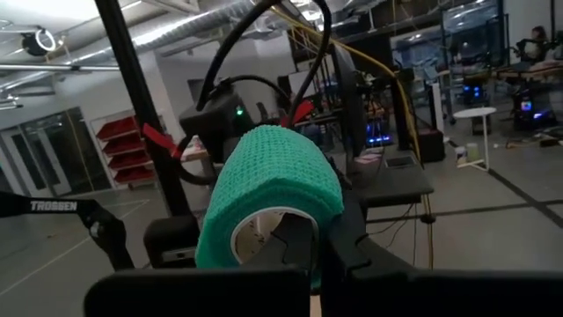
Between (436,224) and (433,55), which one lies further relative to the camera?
(433,55)

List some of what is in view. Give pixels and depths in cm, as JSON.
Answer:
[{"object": "teal roll", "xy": [268, 188], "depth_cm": 8.5}]

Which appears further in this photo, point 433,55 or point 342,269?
point 433,55

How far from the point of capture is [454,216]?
242.9 cm

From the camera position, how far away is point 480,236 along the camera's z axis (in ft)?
6.895

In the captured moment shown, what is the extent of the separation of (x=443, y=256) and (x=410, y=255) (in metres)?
0.228

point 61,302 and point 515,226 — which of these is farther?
point 61,302

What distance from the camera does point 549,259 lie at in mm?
1747

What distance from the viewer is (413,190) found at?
0.933m

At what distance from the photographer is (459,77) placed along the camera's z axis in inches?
175.68

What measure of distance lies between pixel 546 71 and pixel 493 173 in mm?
1615

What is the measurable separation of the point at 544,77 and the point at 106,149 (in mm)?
6680

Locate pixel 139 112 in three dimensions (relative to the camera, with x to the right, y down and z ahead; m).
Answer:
(-0.309, -0.102, 0.605)

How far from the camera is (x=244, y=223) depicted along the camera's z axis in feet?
0.284

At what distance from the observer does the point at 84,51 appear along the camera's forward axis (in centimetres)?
428.2

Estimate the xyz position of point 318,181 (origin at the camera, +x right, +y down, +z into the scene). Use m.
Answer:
(0.011, 0.007, 0.087)

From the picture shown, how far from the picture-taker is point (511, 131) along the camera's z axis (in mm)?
3850

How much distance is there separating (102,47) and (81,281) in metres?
3.347
